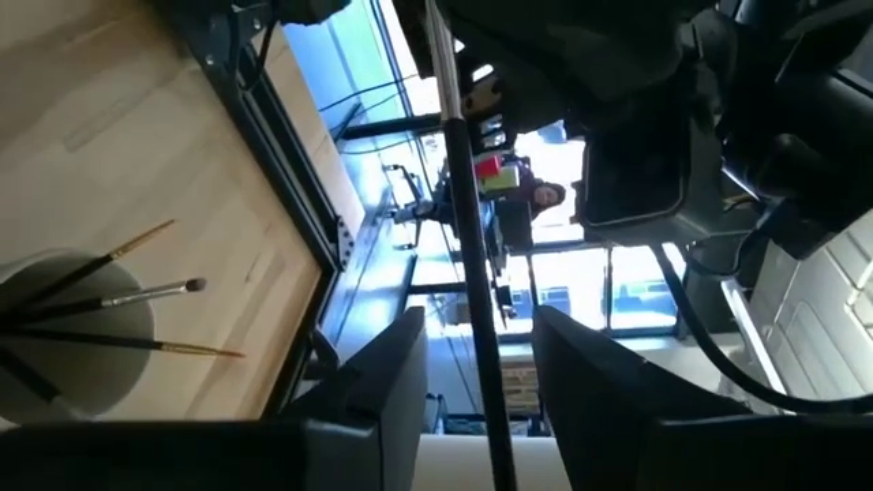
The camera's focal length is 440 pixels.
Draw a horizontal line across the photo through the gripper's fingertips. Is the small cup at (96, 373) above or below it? below
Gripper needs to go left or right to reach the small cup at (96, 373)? left
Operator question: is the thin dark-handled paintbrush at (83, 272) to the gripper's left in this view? yep
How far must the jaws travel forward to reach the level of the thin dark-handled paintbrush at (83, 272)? approximately 10 centimeters
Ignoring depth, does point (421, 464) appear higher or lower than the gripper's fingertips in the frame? lower
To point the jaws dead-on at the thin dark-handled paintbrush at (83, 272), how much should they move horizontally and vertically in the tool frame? left: 19 centimeters, down: 3 centimeters
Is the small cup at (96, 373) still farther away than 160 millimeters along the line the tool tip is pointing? nope
